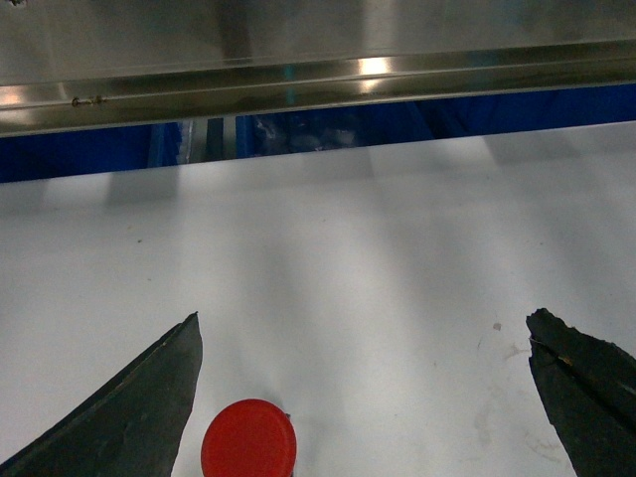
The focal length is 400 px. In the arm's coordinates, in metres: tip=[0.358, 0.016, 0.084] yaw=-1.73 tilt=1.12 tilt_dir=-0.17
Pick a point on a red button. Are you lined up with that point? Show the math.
Red button: pixel (250, 437)
Where the gripper would land if lowered straight down: (341, 434)
Gap right in the image: about -0.039 m
Gap up in the image: about -0.012 m
Image right, in the arm's axes = (cos(yaw), sin(yaw)) = (cos(-1.73), sin(-1.73)) = (-0.159, -0.987)
Image up, in the arm's axes = (-sin(yaw), cos(yaw)) = (0.987, -0.159)
Move = gap right * image right + gap up * image up = -0.039 * (-0.159, -0.987) + (-0.012) * (0.987, -0.159) = (-0.006, 0.040) m
Goal = tip + move = (0.358, 0.016) + (-0.006, 0.040) = (0.352, 0.056) m
Distance to move = sqrt((-0.006)^2 + 0.040^2) = 0.040 m
Lined up (within 0.02 m)? 0.040 >= 0.02, so no
